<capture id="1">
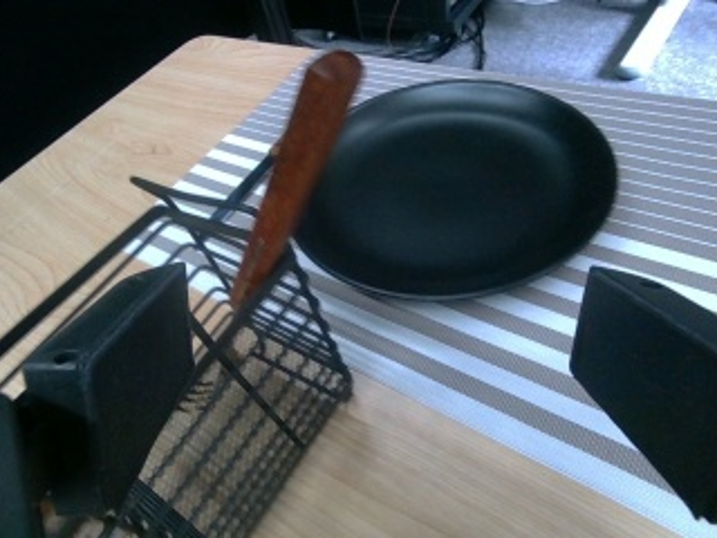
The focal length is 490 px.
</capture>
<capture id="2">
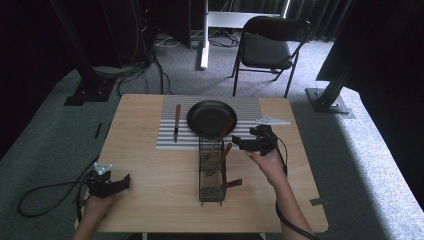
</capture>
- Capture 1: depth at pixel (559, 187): 32.0 centimeters
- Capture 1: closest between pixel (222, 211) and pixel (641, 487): pixel (641, 487)
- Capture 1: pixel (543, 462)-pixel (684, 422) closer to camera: pixel (684, 422)
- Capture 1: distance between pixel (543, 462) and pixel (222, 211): 27.9 centimeters
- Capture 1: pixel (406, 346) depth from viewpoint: 28.1 centimeters
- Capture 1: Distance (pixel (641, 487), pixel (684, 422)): 18.0 centimeters
